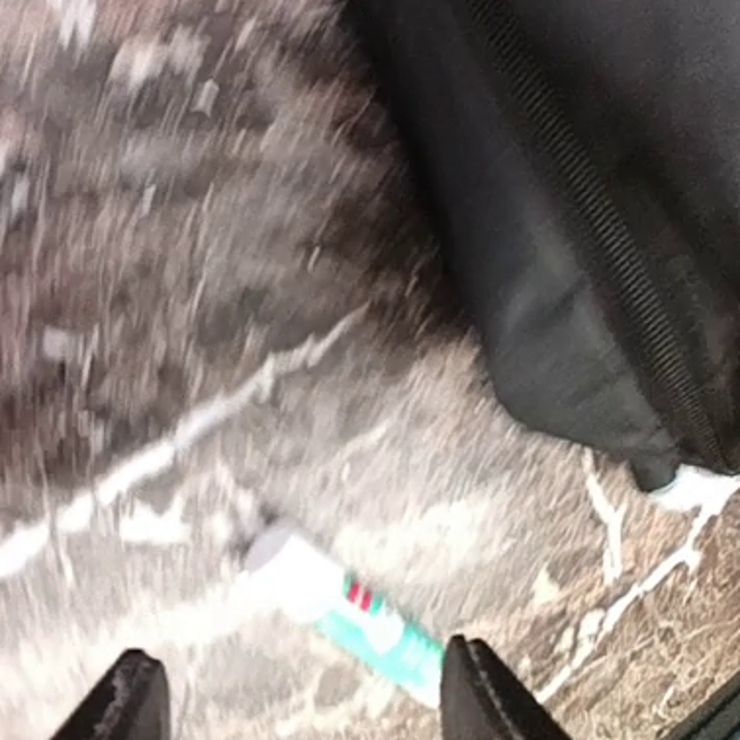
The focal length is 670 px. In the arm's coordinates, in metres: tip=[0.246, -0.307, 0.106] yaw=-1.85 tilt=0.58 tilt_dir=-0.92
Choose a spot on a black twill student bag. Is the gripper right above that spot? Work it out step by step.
Black twill student bag: at (652, 57)
Where the gripper would land: (182, 527)
Offset right in the picture ≈ 0.070 m
Offset up in the picture ≈ 0.103 m
Picture right, in the arm's axes = (cos(yaw), sin(yaw)) = (cos(-1.85), sin(-1.85)) = (-0.276, -0.961)
Picture up, in the arm's axes = (-sin(yaw), cos(yaw)) = (0.961, -0.276)
Move = offset right * picture right + offset up * picture up = 0.070 * (-0.276, -0.961) + 0.103 * (0.961, -0.276) = (0.080, -0.096) m
Goal = tip + move = (0.246, -0.307) + (0.080, -0.096) = (0.326, -0.403) m
Distance to move = sqrt(0.080^2 + (-0.096)^2) = 0.125 m
Lined up (within 0.02 m)? 0.125 >= 0.02, so no
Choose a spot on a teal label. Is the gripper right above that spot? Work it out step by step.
Teal label: at (361, 621)
Where the gripper would land: (182, 527)
Offset right in the picture ≈ 0.048 m
Offset up in the picture ≈ -0.030 m
Picture right, in the arm's axes = (cos(yaw), sin(yaw)) = (cos(-1.85), sin(-1.85)) = (-0.276, -0.961)
Picture up, in the arm's axes = (-sin(yaw), cos(yaw)) = (0.961, -0.276)
Move = offset right * picture right + offset up * picture up = 0.048 * (-0.276, -0.961) + (-0.030) * (0.961, -0.276) = (-0.042, -0.038) m
Goal = tip + move = (0.246, -0.307) + (-0.042, -0.038) = (0.204, -0.345) m
Distance to move = sqrt((-0.042)^2 + (-0.038)^2) = 0.057 m
Lined up (within 0.02 m)? 0.057 >= 0.02, so no
